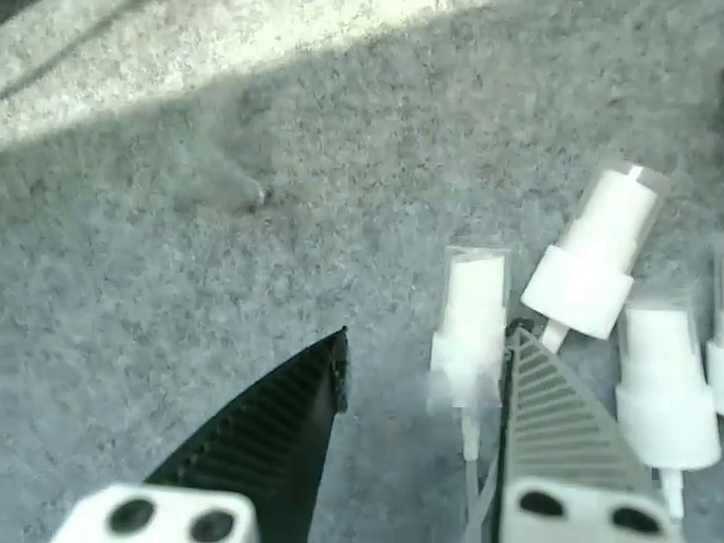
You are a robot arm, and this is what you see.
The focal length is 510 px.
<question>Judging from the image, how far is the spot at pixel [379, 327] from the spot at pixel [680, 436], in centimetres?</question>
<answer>8.1 centimetres</answer>
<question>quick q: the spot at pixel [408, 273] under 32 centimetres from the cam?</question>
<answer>yep</answer>
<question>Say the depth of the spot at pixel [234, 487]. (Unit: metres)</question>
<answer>0.083 metres</answer>
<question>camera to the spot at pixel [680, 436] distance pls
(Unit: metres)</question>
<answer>0.124 metres</answer>
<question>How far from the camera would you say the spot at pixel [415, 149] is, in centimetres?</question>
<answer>14.5 centimetres</answer>
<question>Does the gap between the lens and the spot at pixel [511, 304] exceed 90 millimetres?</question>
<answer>yep</answer>
